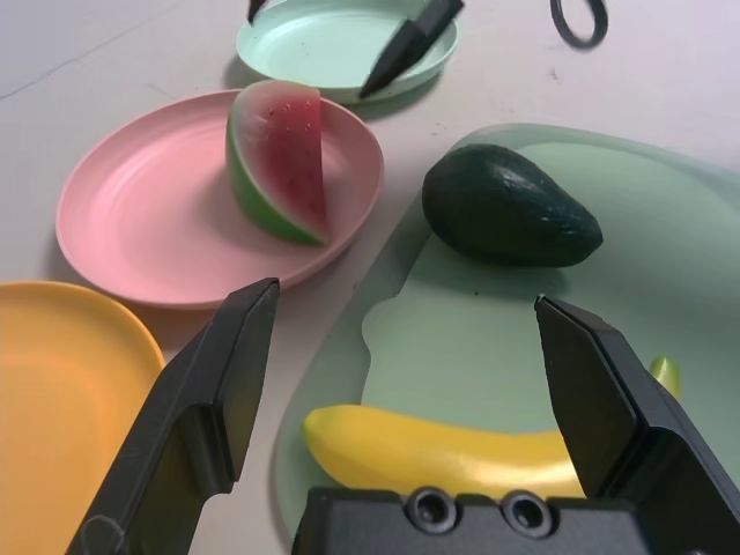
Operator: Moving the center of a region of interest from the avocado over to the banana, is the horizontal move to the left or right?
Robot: Left
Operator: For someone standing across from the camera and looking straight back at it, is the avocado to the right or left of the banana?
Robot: Left
